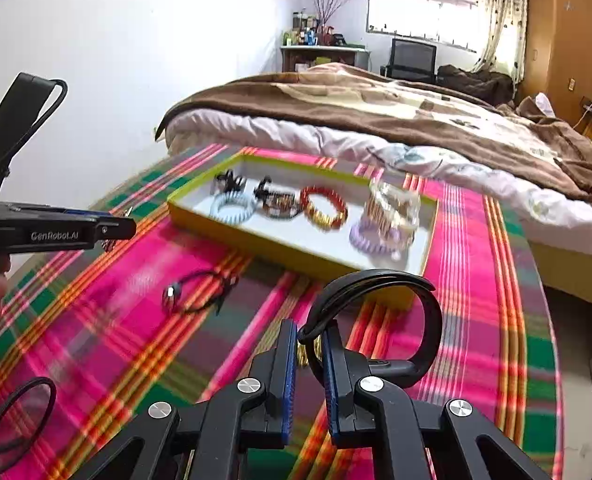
**Work out whether the surface at (412, 209) or the surface at (246, 84) is the more distant one.**
surface at (246, 84)

**Depth of the surface at (175, 230) from the viewer? I need it in cm. Digits only.**
31.6

**Estimate depth: the surface at (307, 295). I need it in cm. Digits only.**
24.2

**Determine whether the surface at (433, 153) is positioned at a distance of less than 40 cm from the camera. True or false?**
false

